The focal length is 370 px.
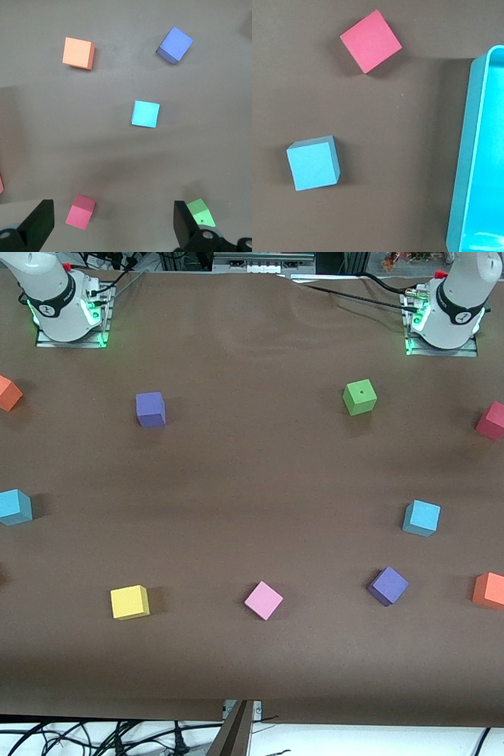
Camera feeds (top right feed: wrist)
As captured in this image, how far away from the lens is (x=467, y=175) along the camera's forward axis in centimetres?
49.4

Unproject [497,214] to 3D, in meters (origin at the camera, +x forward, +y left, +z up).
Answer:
(0.590, -0.190, -0.140)

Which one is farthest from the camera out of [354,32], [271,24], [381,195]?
[381,195]

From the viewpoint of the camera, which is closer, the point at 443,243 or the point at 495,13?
the point at 495,13

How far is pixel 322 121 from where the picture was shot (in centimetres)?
56.0

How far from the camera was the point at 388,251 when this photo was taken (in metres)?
0.591

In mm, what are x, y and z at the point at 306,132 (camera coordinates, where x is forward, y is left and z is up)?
(562, 109, -10)

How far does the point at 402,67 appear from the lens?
21.87 inches

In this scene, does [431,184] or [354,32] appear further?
[431,184]

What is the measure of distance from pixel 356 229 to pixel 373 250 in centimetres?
4.6

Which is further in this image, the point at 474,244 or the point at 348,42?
the point at 474,244

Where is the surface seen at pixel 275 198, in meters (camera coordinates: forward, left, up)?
(0.572, 0.160, -0.113)

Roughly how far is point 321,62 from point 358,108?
3.41 inches

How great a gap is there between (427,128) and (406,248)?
19.7 centimetres

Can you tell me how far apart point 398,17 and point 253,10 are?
210mm

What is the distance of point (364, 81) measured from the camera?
1.823 feet

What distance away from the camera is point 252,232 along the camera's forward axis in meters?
0.578

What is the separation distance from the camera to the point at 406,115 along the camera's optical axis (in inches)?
22.23

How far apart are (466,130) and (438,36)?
14.2 cm

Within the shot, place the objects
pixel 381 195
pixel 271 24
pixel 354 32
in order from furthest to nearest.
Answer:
pixel 381 195 > pixel 271 24 > pixel 354 32

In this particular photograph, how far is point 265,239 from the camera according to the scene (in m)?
0.580

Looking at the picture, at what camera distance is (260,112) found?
1.820ft

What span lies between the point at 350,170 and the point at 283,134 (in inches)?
4.58
